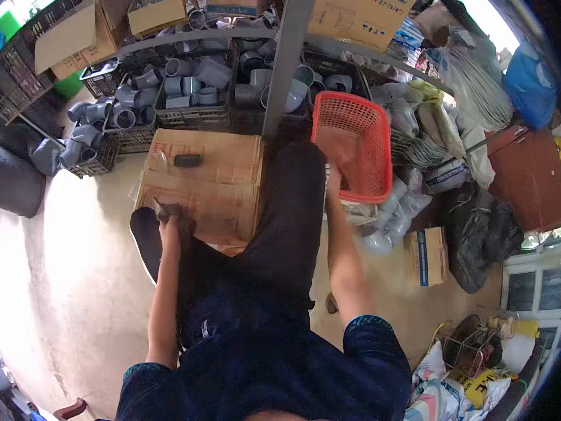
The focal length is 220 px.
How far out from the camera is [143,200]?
729 mm

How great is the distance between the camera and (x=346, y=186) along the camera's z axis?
0.963 m

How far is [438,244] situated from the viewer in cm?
99.0

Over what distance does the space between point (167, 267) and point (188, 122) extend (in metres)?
0.699

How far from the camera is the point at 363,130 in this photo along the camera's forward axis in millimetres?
938

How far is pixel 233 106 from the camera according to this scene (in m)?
0.881

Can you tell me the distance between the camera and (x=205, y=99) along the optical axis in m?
0.866

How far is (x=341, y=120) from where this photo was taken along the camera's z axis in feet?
3.013

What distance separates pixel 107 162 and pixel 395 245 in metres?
1.660

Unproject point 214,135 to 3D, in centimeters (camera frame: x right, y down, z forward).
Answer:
(-26.9, -31.4, 83.5)

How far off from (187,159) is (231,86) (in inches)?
16.16

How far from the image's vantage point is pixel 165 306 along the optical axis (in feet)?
1.248

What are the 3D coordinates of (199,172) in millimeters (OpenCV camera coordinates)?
(-320, -153, 809)

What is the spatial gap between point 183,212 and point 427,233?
1.198 meters

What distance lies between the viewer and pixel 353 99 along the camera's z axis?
0.801 meters

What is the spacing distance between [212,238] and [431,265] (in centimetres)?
114.3

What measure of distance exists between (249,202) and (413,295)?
1150 millimetres

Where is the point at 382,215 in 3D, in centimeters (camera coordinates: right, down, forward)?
(55.8, 2.9, 109.5)
